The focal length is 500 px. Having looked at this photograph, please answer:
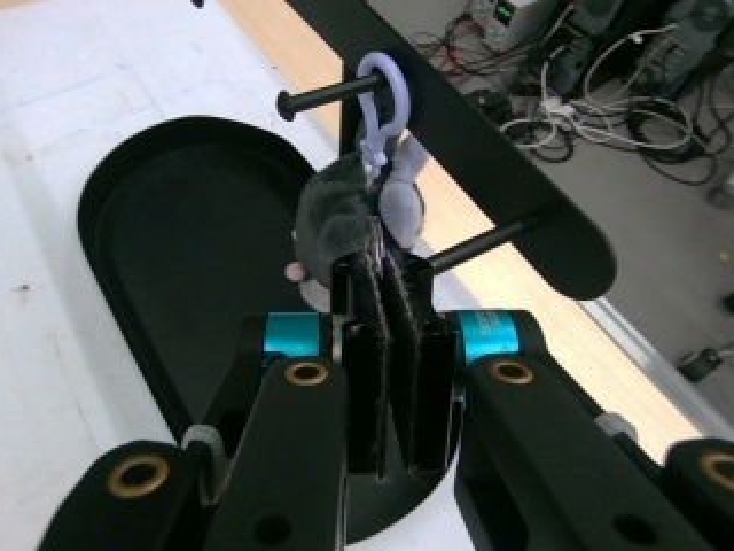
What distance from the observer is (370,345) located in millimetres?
82

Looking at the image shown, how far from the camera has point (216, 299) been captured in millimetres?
311

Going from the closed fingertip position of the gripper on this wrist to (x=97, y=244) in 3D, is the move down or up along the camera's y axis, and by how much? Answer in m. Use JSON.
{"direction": "up", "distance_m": 0.027}

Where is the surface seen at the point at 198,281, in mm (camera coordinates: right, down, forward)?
(-110, 4, 316)

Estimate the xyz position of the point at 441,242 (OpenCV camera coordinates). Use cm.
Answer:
(5.4, -2.5, 37.4)

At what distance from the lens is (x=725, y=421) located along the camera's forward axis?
3.344 ft

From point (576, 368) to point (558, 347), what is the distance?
0.017 metres

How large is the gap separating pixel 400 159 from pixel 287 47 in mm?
321

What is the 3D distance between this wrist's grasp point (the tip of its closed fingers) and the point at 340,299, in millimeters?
8

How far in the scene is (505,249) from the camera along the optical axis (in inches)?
15.03

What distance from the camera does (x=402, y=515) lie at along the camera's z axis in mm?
249

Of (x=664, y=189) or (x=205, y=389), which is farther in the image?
(x=664, y=189)

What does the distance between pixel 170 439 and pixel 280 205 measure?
0.171 meters

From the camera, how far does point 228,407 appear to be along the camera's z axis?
72 mm

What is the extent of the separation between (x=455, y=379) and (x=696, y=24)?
5.149ft

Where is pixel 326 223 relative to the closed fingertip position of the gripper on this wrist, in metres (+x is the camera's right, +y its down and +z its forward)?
(-0.015, -0.027, 0.082)

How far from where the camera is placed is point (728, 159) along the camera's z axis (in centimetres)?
138.8

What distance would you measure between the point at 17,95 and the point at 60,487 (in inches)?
12.40

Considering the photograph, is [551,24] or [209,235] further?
[551,24]

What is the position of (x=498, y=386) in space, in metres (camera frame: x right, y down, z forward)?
(0.017, 0.015, 0.068)

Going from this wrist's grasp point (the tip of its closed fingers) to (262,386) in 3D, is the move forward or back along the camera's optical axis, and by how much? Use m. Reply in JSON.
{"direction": "back", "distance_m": 0.047}

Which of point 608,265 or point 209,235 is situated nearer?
point 608,265

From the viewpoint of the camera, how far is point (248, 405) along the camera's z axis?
0.073m

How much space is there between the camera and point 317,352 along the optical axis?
8.3 cm

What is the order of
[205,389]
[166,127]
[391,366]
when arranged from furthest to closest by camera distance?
[166,127], [205,389], [391,366]

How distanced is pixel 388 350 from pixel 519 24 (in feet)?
5.184

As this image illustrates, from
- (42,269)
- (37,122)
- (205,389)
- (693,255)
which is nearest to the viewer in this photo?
(205,389)
